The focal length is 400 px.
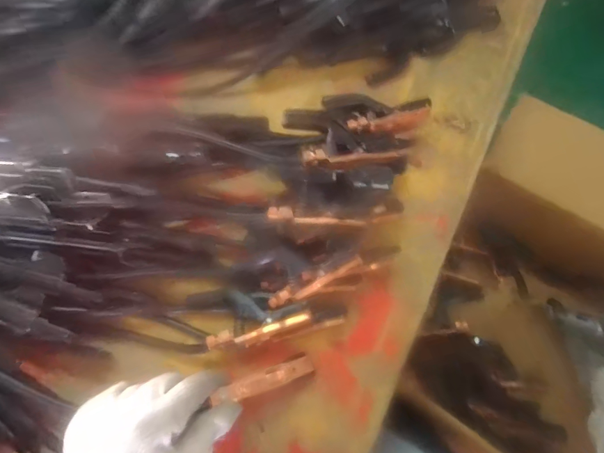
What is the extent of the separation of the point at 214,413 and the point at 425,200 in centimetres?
30.3

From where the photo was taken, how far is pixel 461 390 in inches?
23.94

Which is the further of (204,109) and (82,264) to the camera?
(204,109)

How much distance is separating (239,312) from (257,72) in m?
0.297

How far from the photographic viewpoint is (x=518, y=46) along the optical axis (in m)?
0.527

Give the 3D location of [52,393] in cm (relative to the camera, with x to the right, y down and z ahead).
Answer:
(-22.2, 14.8, 36.4)

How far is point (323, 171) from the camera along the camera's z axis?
396 mm

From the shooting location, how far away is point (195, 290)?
0.414m

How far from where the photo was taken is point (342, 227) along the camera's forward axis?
37.7 centimetres

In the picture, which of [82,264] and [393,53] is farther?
[393,53]

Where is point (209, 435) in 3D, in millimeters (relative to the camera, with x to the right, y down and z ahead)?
(-68, 155, 300)

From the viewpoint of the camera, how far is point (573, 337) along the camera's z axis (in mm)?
601

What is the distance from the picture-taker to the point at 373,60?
51.2cm

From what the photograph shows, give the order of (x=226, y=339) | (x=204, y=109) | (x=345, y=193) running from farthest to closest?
(x=204, y=109), (x=345, y=193), (x=226, y=339)

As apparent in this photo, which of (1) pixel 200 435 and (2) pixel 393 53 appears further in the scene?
(2) pixel 393 53

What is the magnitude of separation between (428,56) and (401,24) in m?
0.056

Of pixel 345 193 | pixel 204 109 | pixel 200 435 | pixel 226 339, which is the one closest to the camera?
pixel 200 435

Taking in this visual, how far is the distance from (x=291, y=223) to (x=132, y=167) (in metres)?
0.178

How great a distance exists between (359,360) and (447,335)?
30.3cm

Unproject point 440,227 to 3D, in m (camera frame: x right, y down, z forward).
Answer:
(0.153, 0.000, 0.428)

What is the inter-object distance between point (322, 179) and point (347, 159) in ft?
0.105

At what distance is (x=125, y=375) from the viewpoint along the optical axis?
1.260 feet

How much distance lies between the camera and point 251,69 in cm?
49.1
